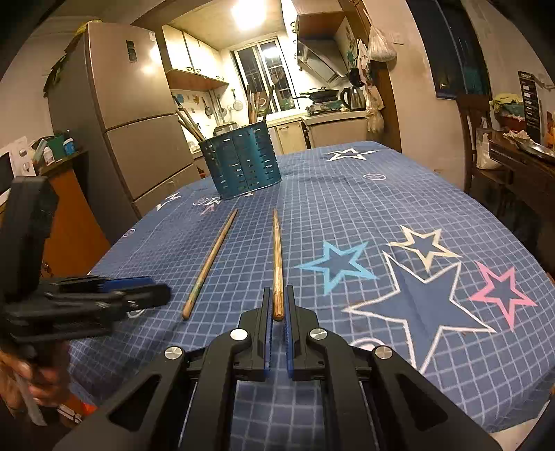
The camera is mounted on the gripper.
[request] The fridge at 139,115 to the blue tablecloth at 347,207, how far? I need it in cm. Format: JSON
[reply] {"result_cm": 106.5}
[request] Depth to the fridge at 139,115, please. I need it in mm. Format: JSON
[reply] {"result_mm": 759}
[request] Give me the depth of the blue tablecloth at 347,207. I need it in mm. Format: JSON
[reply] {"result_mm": 277}
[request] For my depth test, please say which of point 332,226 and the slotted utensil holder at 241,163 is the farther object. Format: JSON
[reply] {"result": "slotted utensil holder at 241,163"}
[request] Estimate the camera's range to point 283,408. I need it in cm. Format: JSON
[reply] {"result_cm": 9.7}
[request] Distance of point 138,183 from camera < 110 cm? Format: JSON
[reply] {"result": true}
